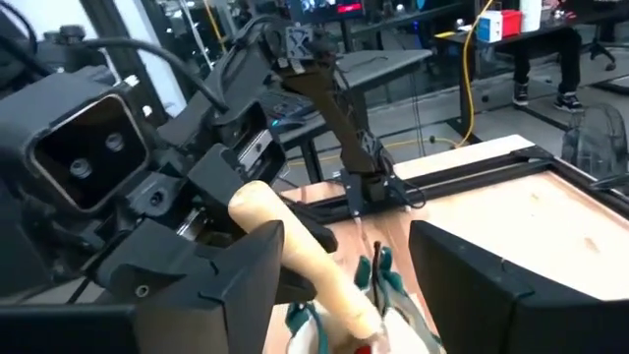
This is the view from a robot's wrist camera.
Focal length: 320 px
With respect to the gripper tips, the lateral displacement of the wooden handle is 0.039 meters to the left.
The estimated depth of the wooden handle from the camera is 0.142 meters.
